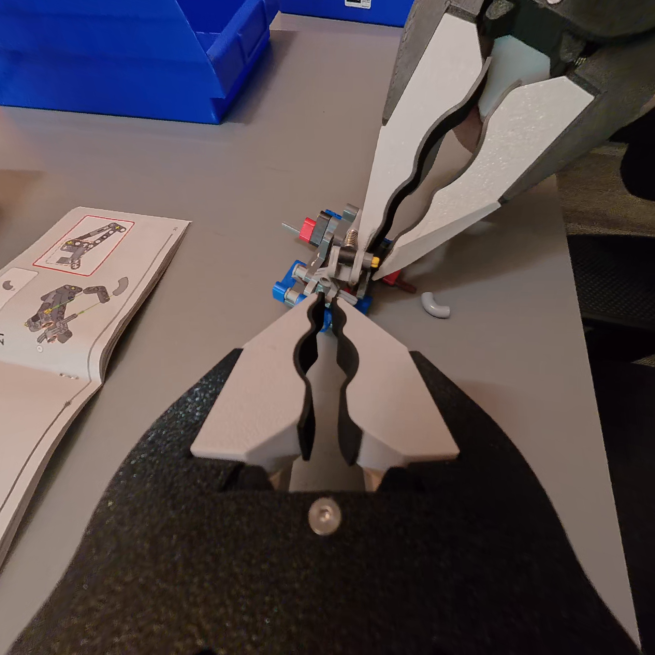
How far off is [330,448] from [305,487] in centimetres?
2.3

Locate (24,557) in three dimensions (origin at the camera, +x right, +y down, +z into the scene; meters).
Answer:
(-0.145, 0.111, 0.132)

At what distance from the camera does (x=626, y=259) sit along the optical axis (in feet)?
0.73

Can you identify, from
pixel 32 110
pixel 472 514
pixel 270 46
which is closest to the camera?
pixel 472 514

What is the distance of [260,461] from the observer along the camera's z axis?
0.06 meters

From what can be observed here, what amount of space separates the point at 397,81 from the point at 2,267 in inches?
11.64

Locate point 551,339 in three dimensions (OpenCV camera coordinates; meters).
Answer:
(0.139, 0.007, 0.170)

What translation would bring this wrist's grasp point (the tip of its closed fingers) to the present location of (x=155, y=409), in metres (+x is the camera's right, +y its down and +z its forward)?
(-0.100, 0.062, 0.007)

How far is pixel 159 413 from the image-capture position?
15.9cm

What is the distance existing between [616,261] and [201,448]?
31.8 centimetres

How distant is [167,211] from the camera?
0.748 ft

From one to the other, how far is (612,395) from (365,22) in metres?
0.59

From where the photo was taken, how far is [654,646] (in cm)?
11.8

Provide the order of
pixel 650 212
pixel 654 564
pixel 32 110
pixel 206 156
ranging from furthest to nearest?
pixel 650 212
pixel 32 110
pixel 206 156
pixel 654 564

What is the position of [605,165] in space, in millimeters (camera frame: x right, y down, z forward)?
(1316, -766, 1300)

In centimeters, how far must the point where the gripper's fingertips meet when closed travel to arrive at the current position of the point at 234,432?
9.6

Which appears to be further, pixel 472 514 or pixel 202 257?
pixel 202 257

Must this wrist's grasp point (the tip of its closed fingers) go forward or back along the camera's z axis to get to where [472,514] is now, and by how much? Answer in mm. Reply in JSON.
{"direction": "back", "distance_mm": 99}

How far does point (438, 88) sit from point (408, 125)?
0.051 ft

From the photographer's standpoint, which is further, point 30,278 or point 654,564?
point 30,278

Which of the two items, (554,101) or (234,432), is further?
(554,101)

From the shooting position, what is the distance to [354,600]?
0.04 metres

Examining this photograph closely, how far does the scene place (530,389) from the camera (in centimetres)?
15.8

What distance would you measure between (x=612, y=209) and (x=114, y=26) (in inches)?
67.53

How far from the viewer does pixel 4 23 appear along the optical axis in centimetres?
22.7

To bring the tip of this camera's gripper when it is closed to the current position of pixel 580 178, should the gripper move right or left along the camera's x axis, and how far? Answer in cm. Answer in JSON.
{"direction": "right", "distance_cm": 117.1}

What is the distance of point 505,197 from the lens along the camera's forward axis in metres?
0.11
